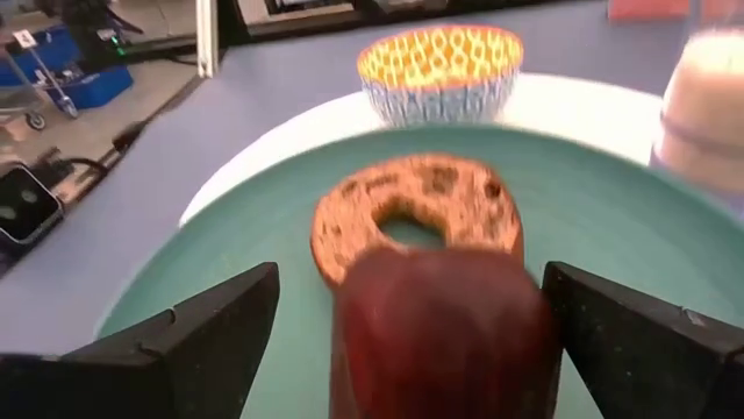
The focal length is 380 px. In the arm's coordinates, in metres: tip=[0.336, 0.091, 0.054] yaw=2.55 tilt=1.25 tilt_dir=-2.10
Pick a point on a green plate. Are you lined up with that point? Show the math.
Green plate: pixel (288, 332)
Spot straight below the gripper: (411, 274)
Offset right in the picture ≈ -0.059 m
Offset up in the picture ≈ 0.022 m (measured parallel to the ground, though from here the point appears below the landing spot)
Picture right, in the arm's axes = (cos(yaw), sin(yaw)) = (cos(2.55), sin(2.55)) = (-0.830, 0.558)
Picture up, in the arm's axes = (-sin(yaw), cos(yaw)) = (-0.558, -0.830)
Move = offset right * picture right + offset up * picture up = -0.059 * (-0.830, 0.558) + 0.022 * (-0.558, -0.830) = (0.037, -0.051) m
Goal = tip + move = (0.336, 0.091) + (0.037, -0.051) = (0.373, 0.040) m
Length of the move = sqrt(0.037^2 + (-0.051)^2) = 0.063 m
Lined up (within 0.02 m)? 0.063 >= 0.02, so no
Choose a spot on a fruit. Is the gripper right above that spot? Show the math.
Fruit: pixel (442, 332)
Spot straight below the gripper: (411, 274)
Offset right in the picture ≈ 0.006 m
Offset up in the picture ≈ -0.025 m
Picture right, in the arm's axes = (cos(yaw), sin(yaw)) = (cos(2.55), sin(2.55)) = (-0.830, 0.558)
Picture up, in the arm's axes = (-sin(yaw), cos(yaw)) = (-0.558, -0.830)
Move = offset right * picture right + offset up * picture up = 0.006 * (-0.830, 0.558) + (-0.025) * (-0.558, -0.830) = (0.009, 0.024) m
Goal = tip + move = (0.336, 0.091) + (0.009, 0.024) = (0.345, 0.115) m
Length of the move = sqrt(0.009^2 + 0.024^2) = 0.026 m
Lined up (within 0.02 m)? 0.026 >= 0.02, so no
